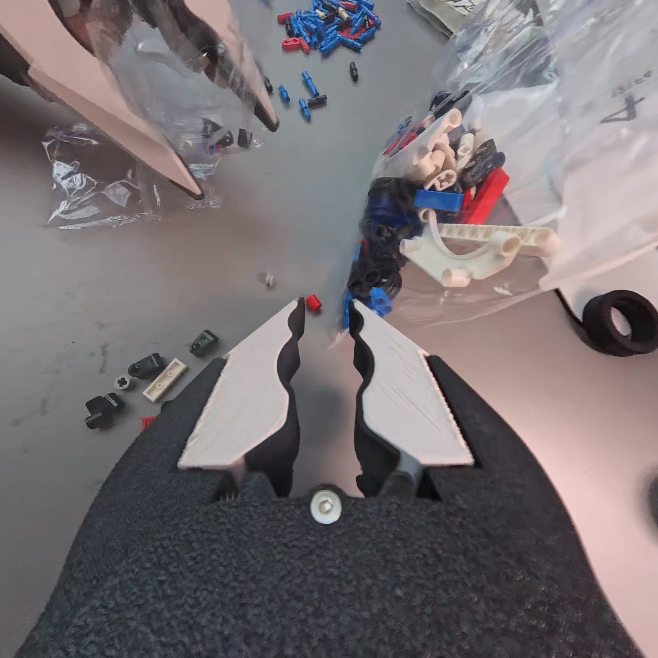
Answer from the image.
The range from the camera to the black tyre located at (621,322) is 7 in.
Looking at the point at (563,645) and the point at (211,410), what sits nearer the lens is the point at (563,645).
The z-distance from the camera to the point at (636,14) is 4 in.
